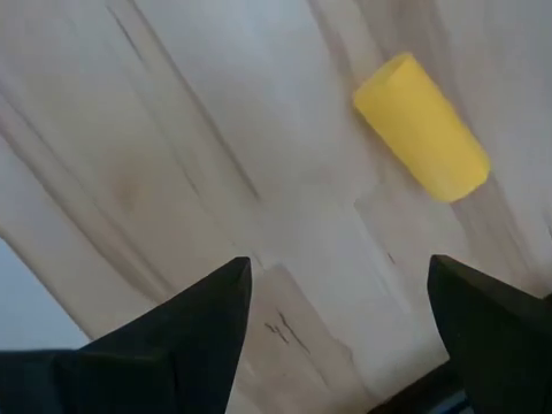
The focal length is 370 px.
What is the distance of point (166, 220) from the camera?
0.171 m

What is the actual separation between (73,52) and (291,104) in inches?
3.51

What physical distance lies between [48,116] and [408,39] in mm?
157

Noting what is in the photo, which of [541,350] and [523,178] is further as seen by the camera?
[523,178]

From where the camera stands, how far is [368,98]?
6.15 inches

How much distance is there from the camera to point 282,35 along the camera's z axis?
15.9 cm

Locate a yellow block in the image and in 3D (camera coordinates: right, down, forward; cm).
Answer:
(421,127), at (6.1, -3.3, 15.0)

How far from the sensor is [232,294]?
8.7 cm

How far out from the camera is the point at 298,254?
0.181 m

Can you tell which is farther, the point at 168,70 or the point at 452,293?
the point at 168,70

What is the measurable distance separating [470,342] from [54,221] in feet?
0.540

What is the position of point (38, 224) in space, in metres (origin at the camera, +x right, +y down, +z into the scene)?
(-0.101, 0.008, 0.165)

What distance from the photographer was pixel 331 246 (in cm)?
18.2

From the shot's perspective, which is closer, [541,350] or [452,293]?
[541,350]

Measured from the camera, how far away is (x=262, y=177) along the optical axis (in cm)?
17.1

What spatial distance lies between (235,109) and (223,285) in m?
0.100

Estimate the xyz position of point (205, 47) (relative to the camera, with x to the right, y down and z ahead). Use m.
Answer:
(-0.029, -0.066, 0.157)

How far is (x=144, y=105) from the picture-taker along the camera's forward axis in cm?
15.9
